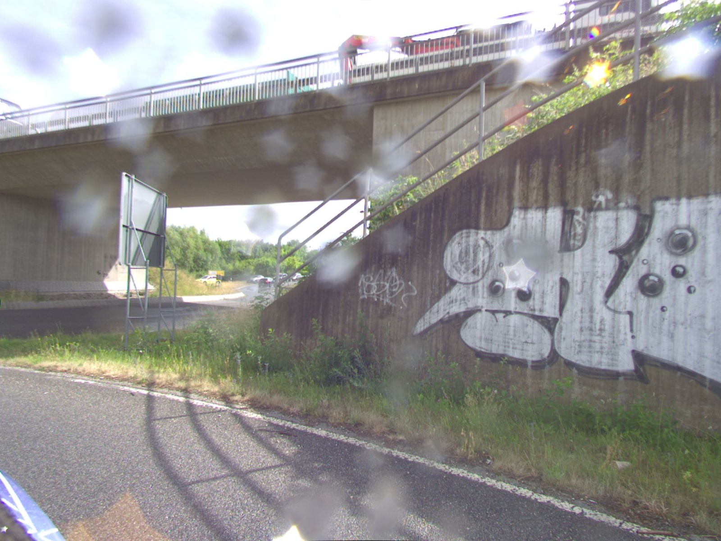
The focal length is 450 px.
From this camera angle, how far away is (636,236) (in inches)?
187

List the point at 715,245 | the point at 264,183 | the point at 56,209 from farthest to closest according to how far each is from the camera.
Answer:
the point at 56,209, the point at 264,183, the point at 715,245

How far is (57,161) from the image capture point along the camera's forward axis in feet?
59.5

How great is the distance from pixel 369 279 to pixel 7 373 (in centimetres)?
575

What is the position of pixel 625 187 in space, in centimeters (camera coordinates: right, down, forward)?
(290, -88, 486)

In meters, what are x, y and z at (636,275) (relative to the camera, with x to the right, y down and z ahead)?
(2.94, 0.06, 4.73)

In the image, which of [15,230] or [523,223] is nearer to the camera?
[523,223]

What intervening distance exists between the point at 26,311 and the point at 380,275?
55.4ft

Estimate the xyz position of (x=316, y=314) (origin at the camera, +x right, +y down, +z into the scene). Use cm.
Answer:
(-73, 71, 747)

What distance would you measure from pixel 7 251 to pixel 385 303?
2431 centimetres

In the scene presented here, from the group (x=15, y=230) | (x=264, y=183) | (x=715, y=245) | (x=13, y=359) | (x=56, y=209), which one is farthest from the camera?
(x=56, y=209)

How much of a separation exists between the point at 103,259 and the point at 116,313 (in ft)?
37.7

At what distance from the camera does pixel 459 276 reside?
607 centimetres

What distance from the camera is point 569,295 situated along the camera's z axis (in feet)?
16.9

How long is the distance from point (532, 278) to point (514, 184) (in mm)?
1190

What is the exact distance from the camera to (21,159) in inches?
729

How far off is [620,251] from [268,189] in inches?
660

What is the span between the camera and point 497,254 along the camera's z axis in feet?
18.9

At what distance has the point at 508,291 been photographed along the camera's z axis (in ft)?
18.4

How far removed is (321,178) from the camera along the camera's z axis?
56.2ft

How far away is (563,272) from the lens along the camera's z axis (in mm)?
5234

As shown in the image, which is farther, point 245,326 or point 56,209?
point 56,209
